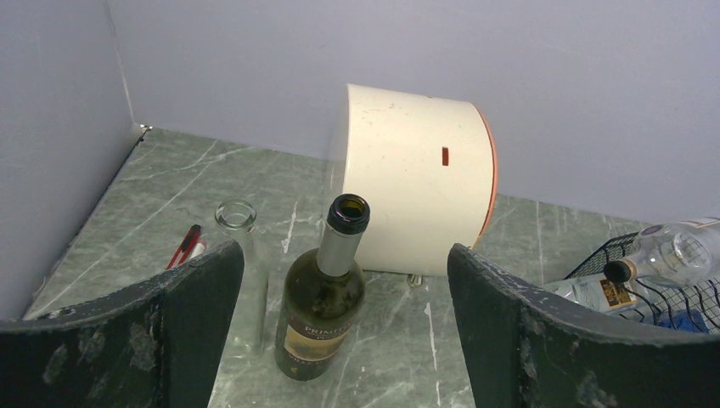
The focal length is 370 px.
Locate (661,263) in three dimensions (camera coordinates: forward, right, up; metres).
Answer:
(0.475, 0.398, -0.076)

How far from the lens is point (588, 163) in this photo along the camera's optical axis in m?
0.71

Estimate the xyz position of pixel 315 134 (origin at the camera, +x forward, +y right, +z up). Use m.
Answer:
(0.678, -0.081, 0.132)

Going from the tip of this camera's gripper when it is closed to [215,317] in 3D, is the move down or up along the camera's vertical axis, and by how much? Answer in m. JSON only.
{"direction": "down", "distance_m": 0.019}

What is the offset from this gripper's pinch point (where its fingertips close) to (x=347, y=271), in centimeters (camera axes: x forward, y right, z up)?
(15.0, -0.3, -3.6)

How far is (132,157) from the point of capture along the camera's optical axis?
60.5cm

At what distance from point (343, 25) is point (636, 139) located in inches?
22.25

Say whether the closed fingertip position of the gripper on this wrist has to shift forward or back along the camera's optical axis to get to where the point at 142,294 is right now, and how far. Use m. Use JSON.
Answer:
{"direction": "back", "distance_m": 0.061}

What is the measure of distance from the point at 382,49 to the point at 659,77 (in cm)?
44.6

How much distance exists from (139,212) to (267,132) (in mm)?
253

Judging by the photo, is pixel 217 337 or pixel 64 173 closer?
pixel 217 337

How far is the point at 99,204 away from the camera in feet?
1.76

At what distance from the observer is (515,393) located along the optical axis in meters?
0.09

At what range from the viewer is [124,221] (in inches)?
20.77

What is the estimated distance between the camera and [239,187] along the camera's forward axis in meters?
0.62

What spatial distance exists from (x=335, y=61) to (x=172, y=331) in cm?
55.3

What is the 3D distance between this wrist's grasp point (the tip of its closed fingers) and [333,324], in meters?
0.19

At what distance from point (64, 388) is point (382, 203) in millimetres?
341

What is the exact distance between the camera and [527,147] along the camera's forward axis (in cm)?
68.5

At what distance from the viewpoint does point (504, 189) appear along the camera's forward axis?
2.493 feet

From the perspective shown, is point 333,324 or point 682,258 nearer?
point 333,324

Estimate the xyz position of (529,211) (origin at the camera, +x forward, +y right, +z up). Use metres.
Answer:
(0.751, 0.350, -0.010)

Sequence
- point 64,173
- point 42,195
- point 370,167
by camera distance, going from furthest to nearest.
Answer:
point 64,173
point 42,195
point 370,167

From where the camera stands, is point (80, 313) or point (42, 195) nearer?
point (80, 313)

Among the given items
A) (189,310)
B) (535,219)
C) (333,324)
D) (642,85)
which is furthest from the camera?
(535,219)

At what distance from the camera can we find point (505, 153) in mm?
697

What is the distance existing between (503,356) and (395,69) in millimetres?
558
